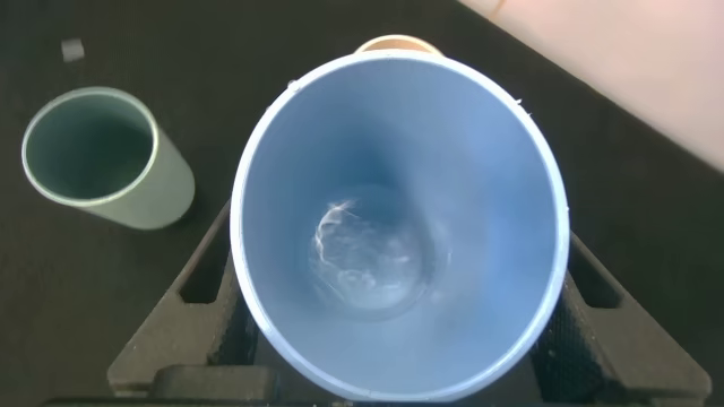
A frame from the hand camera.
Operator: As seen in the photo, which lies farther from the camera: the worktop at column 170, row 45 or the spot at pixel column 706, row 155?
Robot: the spot at pixel column 706, row 155
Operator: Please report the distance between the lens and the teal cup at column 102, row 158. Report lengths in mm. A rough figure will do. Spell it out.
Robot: two hundred seventy-nine millimetres
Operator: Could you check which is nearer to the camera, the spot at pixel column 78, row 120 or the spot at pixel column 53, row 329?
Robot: the spot at pixel column 78, row 120
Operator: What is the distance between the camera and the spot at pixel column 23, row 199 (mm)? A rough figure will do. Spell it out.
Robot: two hundred ninety-one millimetres
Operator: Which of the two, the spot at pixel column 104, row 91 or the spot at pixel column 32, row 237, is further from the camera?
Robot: the spot at pixel column 32, row 237
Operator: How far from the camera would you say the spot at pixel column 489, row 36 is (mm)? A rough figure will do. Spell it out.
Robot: three hundred ninety-nine millimetres
